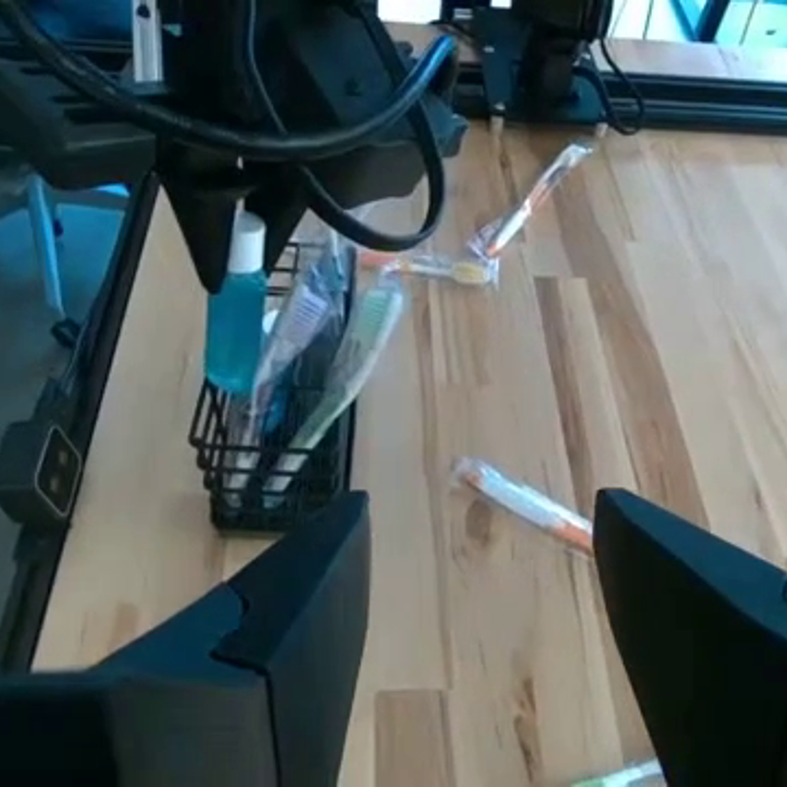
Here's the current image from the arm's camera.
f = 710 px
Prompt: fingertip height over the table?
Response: 12.2 inches

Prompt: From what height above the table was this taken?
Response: 16.0 inches

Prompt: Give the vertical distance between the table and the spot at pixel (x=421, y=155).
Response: 10.2 inches

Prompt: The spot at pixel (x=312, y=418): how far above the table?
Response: 3.1 inches

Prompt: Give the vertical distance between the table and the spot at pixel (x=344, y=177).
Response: 10.0 inches

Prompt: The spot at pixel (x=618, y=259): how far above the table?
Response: 0.0 inches

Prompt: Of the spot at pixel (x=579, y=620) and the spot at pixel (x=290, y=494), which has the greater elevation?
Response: the spot at pixel (x=290, y=494)

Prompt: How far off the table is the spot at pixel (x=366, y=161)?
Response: 10.3 inches

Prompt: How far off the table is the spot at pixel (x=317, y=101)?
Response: 10.8 inches

